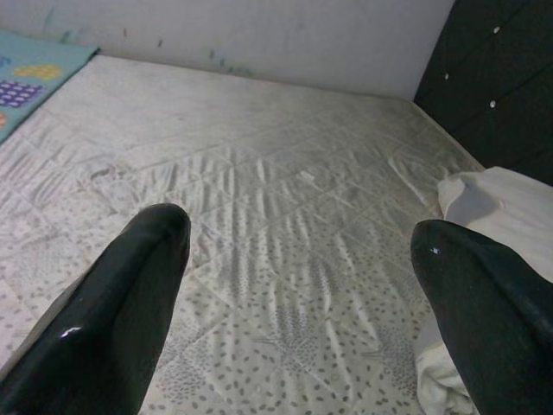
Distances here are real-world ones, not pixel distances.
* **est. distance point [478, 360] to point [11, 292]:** 0.561 metres
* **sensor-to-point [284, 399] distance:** 0.418 metres
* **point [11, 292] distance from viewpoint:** 0.460 metres
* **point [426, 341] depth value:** 0.461 metres
